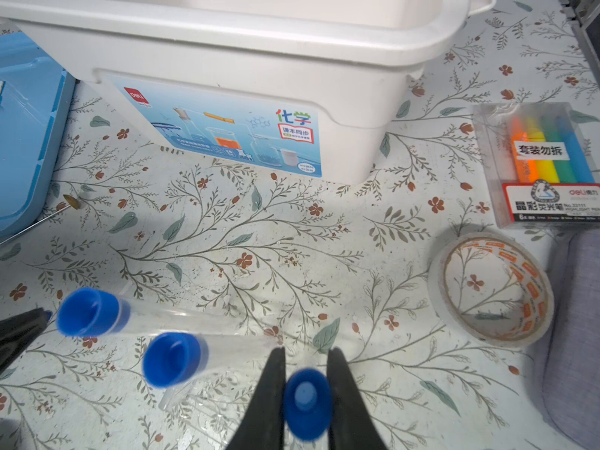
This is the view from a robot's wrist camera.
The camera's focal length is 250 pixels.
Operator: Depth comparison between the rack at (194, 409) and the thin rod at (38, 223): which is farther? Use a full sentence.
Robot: Of the rack at (194, 409) and the thin rod at (38, 223), the one with the larger depth is the thin rod.
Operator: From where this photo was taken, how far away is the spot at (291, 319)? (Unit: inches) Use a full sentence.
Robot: The spot at (291, 319) lies at roughly 9.4 in from the camera.
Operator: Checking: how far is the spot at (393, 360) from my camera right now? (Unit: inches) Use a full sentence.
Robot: The spot at (393, 360) is at a depth of 8.6 in.
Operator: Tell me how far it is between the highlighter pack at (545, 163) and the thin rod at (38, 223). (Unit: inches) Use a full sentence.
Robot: The distance separating the highlighter pack at (545, 163) and the thin rod at (38, 223) is roughly 22.1 in.
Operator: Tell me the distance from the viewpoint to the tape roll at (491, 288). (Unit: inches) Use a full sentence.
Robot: The tape roll at (491, 288) lies at roughly 9.1 in from the camera.
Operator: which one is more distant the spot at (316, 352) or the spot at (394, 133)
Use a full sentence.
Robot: In this photo, of the spot at (316, 352) and the spot at (394, 133), the more distant one is the spot at (394, 133).
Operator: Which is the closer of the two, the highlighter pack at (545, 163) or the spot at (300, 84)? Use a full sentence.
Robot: Of the highlighter pack at (545, 163) and the spot at (300, 84), nearest the camera position is the spot at (300, 84).
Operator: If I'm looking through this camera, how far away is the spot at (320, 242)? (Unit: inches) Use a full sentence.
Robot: The distance between the lens and the spot at (320, 242) is 10.3 in.
